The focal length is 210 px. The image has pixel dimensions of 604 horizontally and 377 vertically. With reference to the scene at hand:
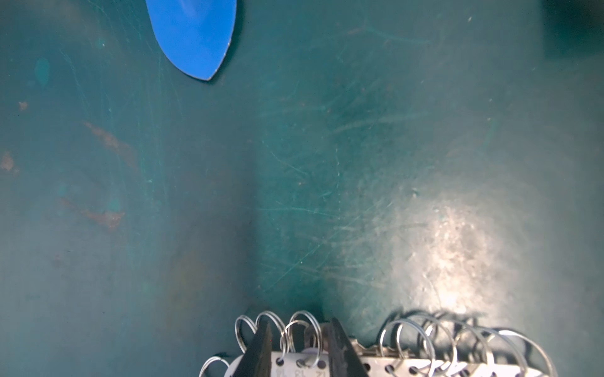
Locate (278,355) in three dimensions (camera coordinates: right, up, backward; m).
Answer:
(-0.009, -0.067, -0.105)

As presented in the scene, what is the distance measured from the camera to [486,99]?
9.6cm

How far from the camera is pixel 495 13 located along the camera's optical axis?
0.318 ft

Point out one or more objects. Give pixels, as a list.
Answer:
- split ring (304,321)

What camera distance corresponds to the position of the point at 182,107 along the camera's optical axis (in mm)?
128

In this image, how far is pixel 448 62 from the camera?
10.0cm

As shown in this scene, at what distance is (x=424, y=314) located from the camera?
0.098 m

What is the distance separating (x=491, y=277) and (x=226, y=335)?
0.132 m

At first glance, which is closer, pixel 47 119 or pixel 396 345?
pixel 396 345

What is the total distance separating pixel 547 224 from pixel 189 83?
0.192 metres

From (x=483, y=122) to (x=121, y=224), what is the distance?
20.5cm

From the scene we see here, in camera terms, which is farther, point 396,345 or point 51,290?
point 51,290

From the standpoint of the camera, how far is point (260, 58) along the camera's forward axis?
0.120m

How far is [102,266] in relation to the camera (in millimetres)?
136

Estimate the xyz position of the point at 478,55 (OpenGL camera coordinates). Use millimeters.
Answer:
(83, 66, -97)

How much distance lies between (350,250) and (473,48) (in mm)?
105

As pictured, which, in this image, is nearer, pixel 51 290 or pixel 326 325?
pixel 326 325

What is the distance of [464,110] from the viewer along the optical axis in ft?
0.320
